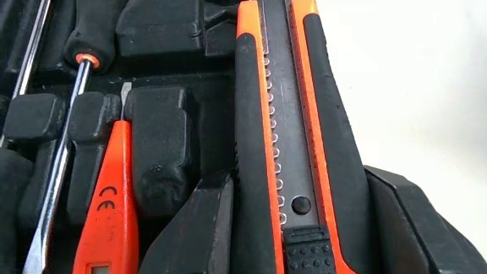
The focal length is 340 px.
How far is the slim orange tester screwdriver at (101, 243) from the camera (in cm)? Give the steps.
True span: about 1.6 cm
Edges: (79, 239), (139, 251)
Span in the image = sqrt((139 - 79)^2 + (251 - 239)^2) = 61 px
Depth = focal length * true span / span in the image = 340 * 1.6 / 61 = 8.9 cm
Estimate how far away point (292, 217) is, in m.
0.089
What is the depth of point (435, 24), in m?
0.168
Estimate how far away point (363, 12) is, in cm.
17.1
